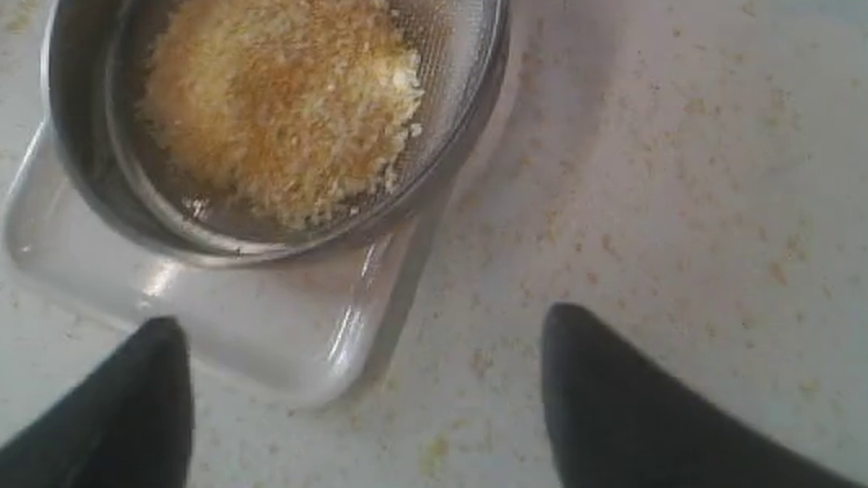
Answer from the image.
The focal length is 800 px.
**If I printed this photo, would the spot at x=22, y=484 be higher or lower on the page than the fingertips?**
The spot at x=22, y=484 is lower in the photo.

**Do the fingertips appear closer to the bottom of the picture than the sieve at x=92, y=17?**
Yes.

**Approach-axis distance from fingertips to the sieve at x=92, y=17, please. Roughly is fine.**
Roughly 30 centimeters.

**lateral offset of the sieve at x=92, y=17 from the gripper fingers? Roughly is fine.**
That's 12 centimeters to the left.

